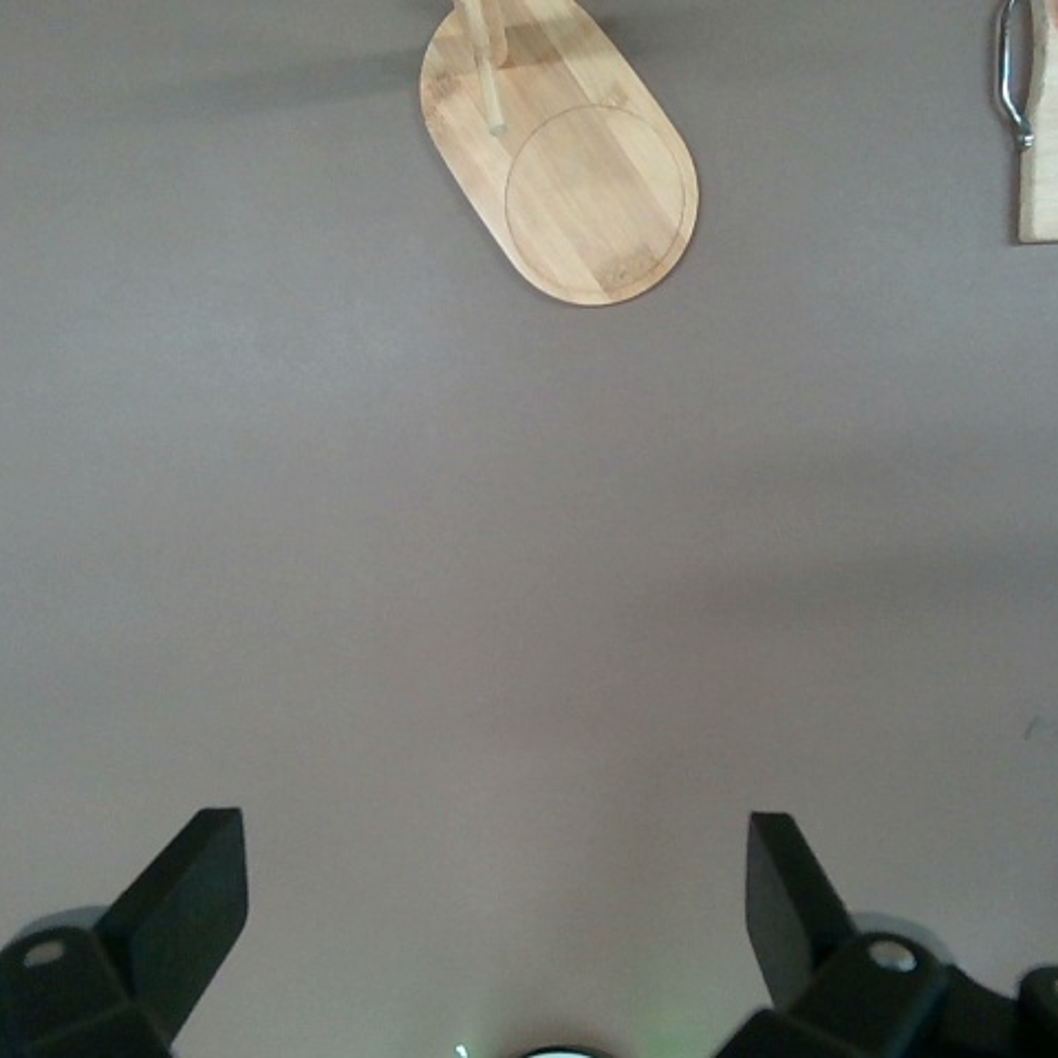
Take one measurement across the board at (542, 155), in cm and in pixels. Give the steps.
True size ≈ 13.4 cm
Opposite edges: (473, 204), (643, 86)
Size in pixels = √((643 − 473)² + (204 − 86)²) = 207 px
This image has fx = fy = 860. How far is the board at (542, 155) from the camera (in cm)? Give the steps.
Distance from the camera = focal length × true size / size in pixels = 860 × 13.4 / 207 = 55.7 cm
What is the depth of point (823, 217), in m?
0.575
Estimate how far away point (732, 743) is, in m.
0.646
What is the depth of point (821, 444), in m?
0.604
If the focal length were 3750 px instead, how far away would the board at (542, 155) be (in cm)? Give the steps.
Distance from the camera = focal length × true size / size in pixels = 3750 × 13.4 / 207 = 242.8 cm
